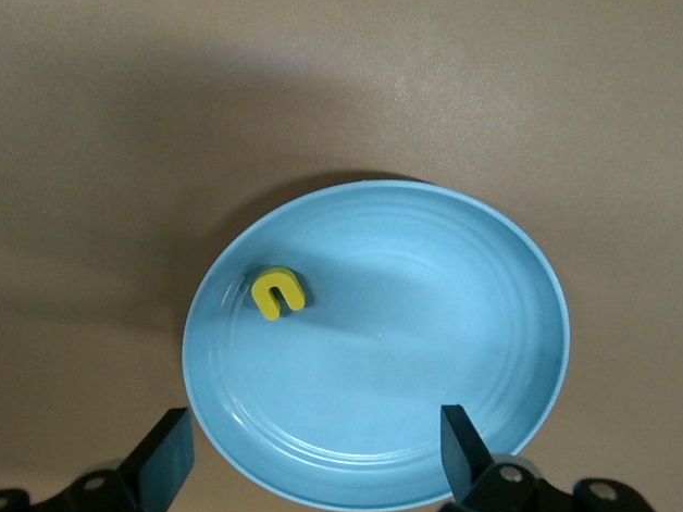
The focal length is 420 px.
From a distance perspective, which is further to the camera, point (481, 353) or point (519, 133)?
point (481, 353)

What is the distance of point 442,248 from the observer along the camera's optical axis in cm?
21.4

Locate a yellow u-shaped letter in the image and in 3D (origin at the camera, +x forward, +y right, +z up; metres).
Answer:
(280,291), at (0.218, -0.032, -0.019)

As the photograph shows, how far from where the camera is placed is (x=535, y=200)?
0.211 m

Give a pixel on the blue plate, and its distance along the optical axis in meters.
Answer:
[474, 322], 0.229 meters

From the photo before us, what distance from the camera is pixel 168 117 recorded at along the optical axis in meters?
0.192

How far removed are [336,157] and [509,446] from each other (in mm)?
186

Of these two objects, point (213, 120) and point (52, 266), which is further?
point (52, 266)

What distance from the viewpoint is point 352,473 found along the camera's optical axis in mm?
251

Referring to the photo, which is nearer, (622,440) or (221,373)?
(221,373)

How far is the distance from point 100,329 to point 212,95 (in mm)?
139

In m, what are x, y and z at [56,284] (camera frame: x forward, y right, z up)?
(0.217, -0.148, -0.015)

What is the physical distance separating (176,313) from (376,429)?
134 millimetres

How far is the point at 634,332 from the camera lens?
0.784ft

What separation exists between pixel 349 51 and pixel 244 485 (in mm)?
260

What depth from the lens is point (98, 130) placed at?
0.193 meters

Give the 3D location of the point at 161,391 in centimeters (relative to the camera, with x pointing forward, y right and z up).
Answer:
(24.1, -10.4, -7.8)

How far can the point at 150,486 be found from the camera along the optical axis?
117 millimetres

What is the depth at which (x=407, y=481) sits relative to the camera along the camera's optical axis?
0.250 meters
